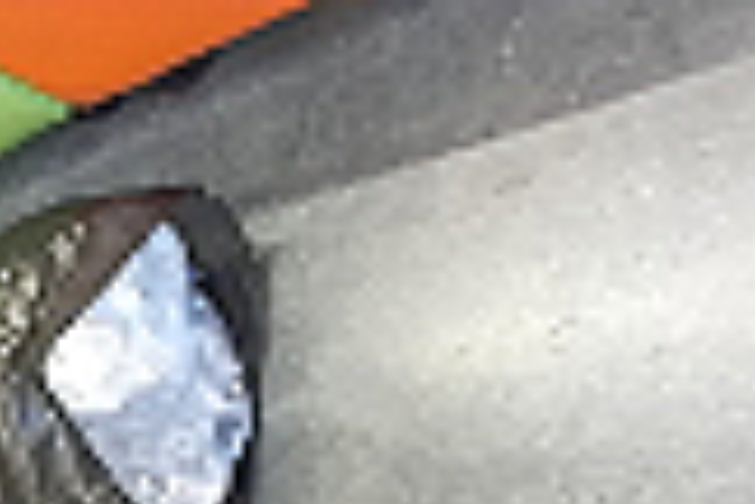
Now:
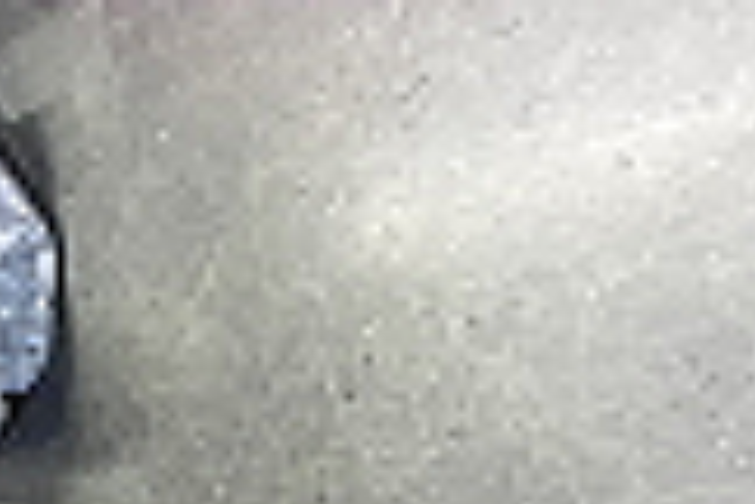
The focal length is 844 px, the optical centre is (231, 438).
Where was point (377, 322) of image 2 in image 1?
[522, 489]
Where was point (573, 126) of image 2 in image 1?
[687, 371]
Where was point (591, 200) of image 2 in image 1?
[698, 426]
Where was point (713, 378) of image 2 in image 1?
out of view
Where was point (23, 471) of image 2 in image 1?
out of view
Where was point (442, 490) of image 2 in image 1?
out of view
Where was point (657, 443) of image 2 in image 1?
out of view
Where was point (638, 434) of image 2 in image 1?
out of view
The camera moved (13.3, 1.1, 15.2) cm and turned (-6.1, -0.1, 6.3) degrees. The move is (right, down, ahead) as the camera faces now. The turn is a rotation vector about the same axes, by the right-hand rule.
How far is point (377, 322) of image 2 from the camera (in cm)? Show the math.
Match in image 1: (522, 489)
Lens distortion: small
With the camera's turn undone = (522, 489) rotated by (6.1, 0.1, -6.3) degrees = (523, 367)
Parallax in x = 523 - 377 = 146 px
Pixels from centre = 523 - 231 = 292 px
Depth = (focal length * move right - pixels from centre * move ahead) / parallax = (844 * 13.3 - 292 * 15.2) / 146 = (11225.2 - 4438.4) / 146 = 6786.8 / 146 = 46.5 cm
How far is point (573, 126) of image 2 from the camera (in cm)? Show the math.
Match in image 1: (687, 371)
Lens distortion: small
With the camera's turn undone = (687, 371) rotated by (6.1, 0.1, -6.3) degrees = (682, 228)
Parallax in x = 682 - 573 = 109 px
Pixels from centre = 682 - 231 = 451 px
Depth = (focal length * move right - pixels from centre * move ahead) / parallax = (844 * 13.3 - 451 * 15.2) / 109 = (11225.2 - 6855.2) / 109 = 4370 / 109 = 40.1 cm
